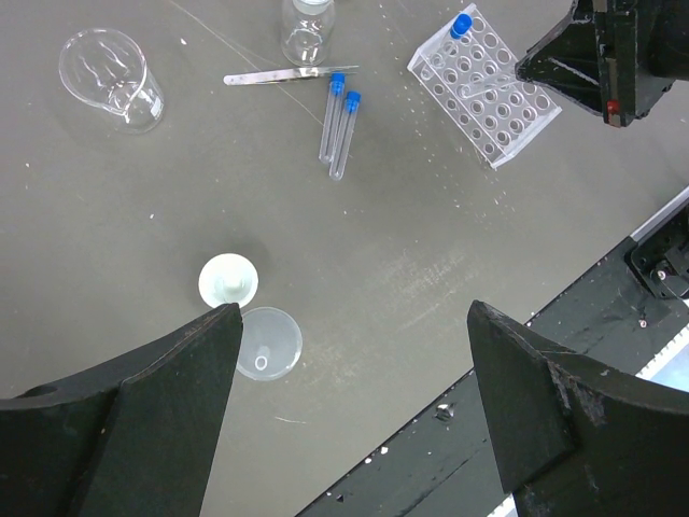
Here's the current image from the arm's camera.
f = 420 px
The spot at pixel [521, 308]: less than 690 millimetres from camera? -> Yep
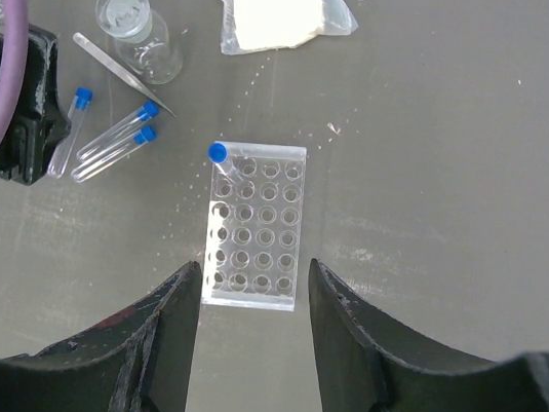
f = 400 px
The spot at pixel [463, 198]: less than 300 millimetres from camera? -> Nope
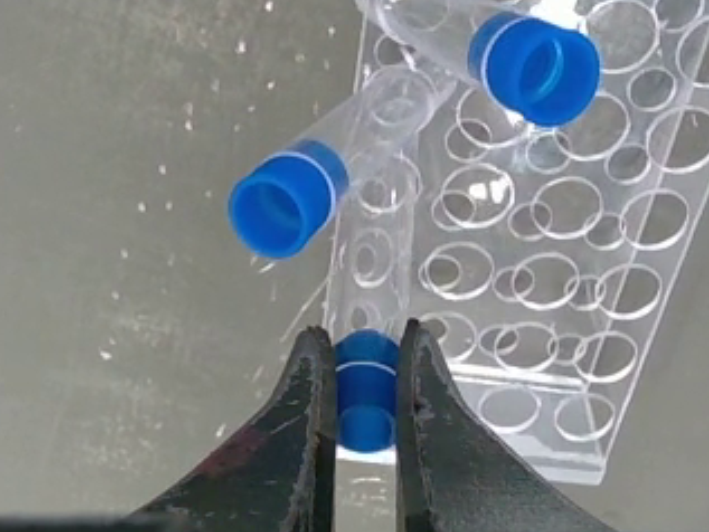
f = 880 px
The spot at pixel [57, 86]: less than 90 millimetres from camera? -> Nope
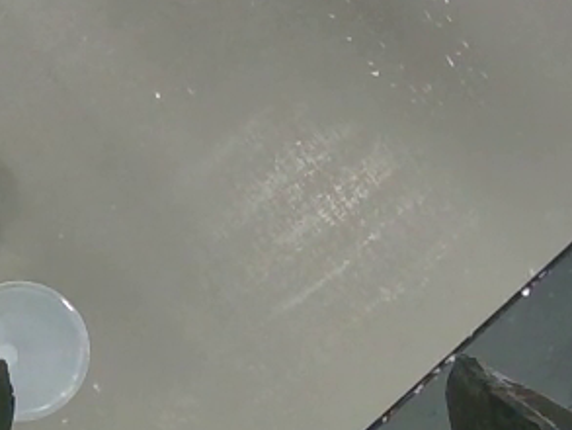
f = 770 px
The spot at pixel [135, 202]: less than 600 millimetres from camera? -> Yep
